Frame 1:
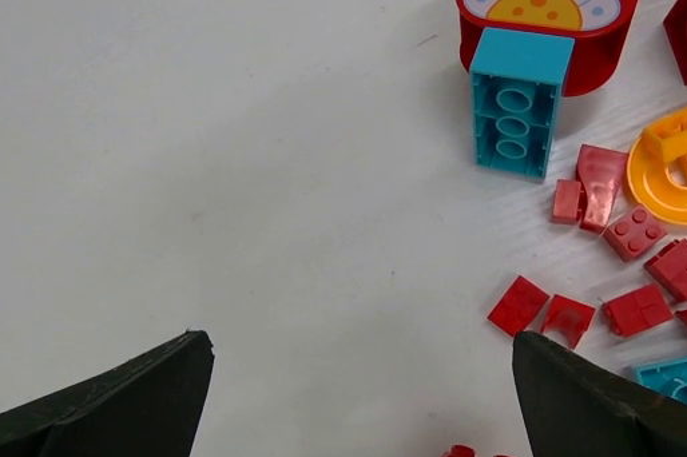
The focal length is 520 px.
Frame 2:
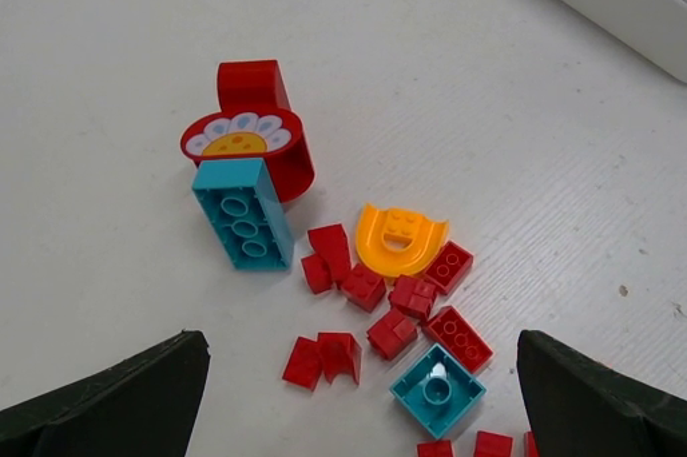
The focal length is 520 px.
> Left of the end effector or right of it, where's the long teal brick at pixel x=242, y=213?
Left.
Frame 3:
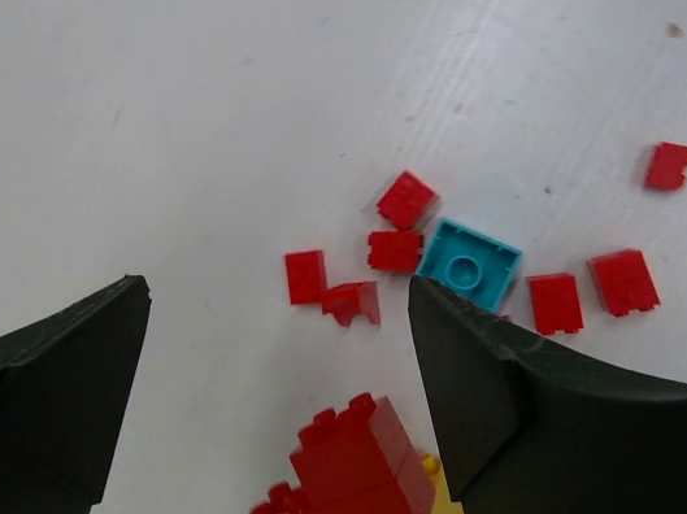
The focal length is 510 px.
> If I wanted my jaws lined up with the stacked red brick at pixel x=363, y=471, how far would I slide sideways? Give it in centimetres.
Right 2.8 centimeters.
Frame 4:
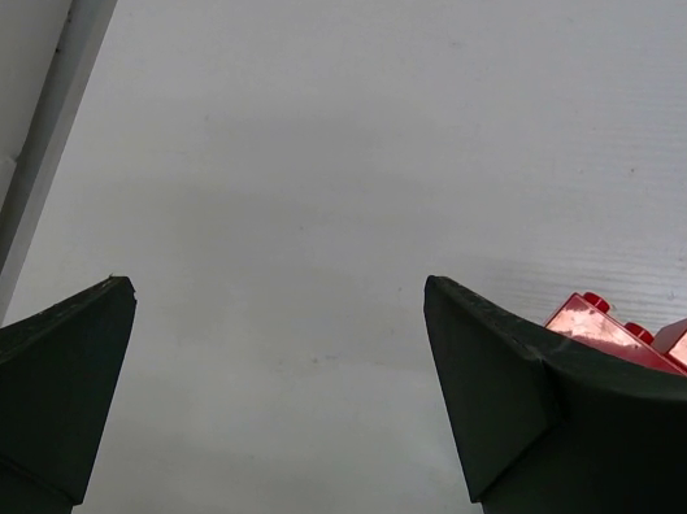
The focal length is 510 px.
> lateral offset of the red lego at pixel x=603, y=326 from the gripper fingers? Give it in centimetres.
Right 10.9 centimeters.
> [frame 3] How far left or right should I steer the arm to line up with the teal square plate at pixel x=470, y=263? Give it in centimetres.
Right 7.2 centimeters.
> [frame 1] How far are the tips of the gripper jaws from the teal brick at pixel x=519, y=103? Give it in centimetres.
Around 10.9 centimeters.
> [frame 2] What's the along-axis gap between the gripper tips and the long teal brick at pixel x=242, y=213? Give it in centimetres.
Around 10.7 centimeters.
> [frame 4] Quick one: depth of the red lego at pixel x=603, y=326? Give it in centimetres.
Around 16.8 centimeters.
